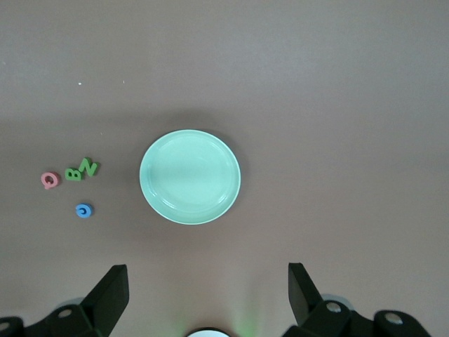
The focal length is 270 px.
[request] What would it take, sideways and vertically, for the arm to point at the round pale green plate at (189, 168) (millimeters)?
[reply] Jog 59 millimeters left and 16 millimeters up.
[request] How far ahead of the fingertips, in the direction they point, is the round pale green plate at (189, 168) (millimeters)?
[reply] The round pale green plate at (189, 168): 393 millimeters.
